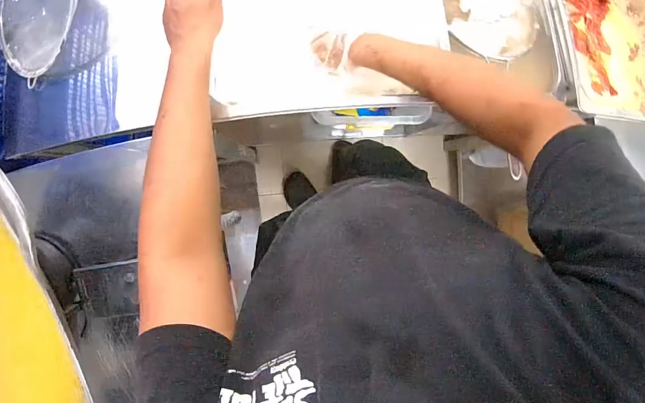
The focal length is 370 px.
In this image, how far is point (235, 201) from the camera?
131.6 cm

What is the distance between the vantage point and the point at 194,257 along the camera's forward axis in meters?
0.283

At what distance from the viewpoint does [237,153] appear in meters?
1.388

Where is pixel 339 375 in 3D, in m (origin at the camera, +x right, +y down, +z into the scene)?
(0.010, 0.105, 0.205)

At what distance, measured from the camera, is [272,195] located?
53.35 inches

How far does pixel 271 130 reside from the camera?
146.4 centimetres

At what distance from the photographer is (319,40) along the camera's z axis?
456 mm

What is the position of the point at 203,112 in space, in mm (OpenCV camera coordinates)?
(-118, -89, 344)

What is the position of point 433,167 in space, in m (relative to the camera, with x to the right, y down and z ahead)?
(0.473, -0.150, 1.512)

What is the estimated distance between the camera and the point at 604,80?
560 millimetres

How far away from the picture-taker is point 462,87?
33.1 cm

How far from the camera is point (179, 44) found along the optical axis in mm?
356
